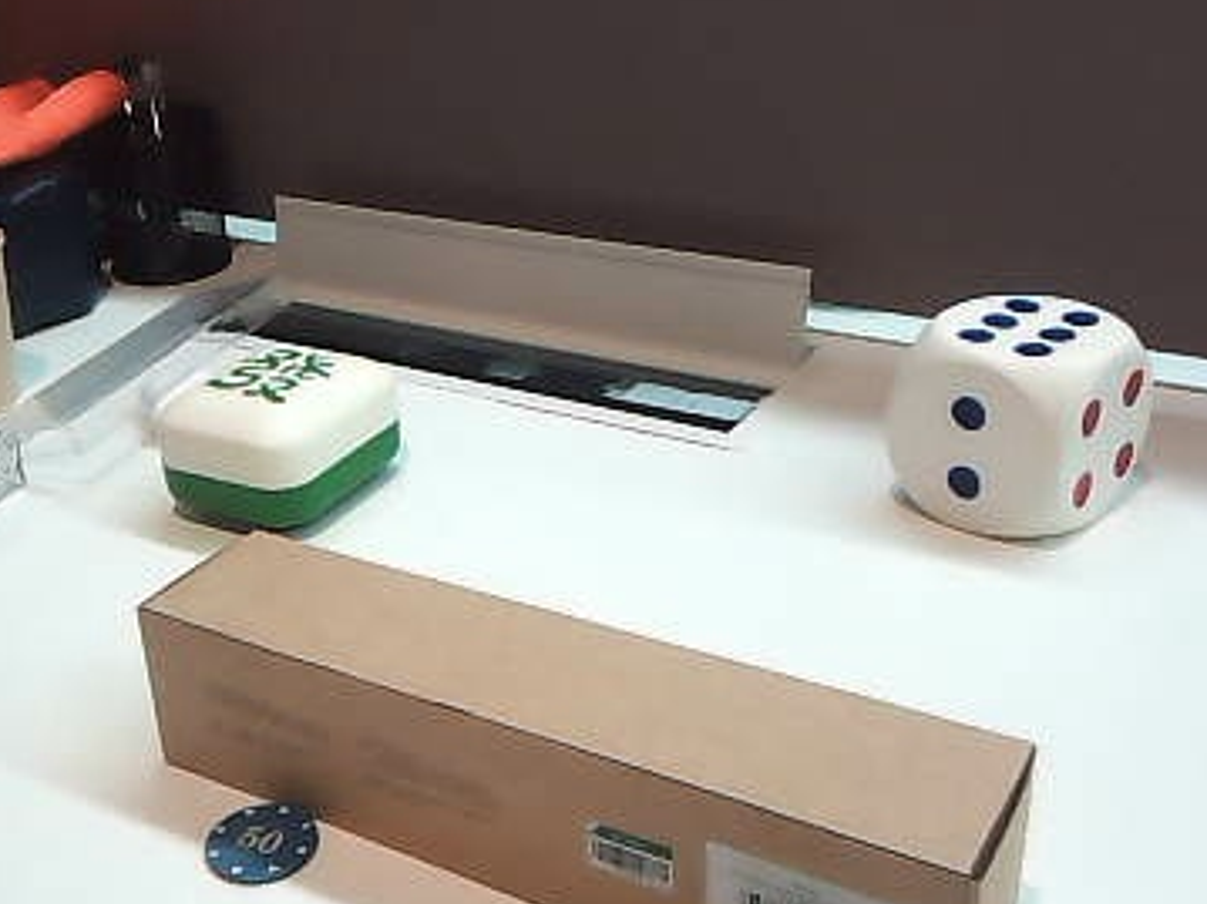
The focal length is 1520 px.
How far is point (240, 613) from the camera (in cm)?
52.6
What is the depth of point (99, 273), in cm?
100.0
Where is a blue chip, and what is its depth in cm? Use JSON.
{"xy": [263, 841], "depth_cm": 51.8}
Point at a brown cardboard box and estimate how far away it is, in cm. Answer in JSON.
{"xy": [795, 838], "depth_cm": 41.5}
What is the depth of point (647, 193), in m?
0.868
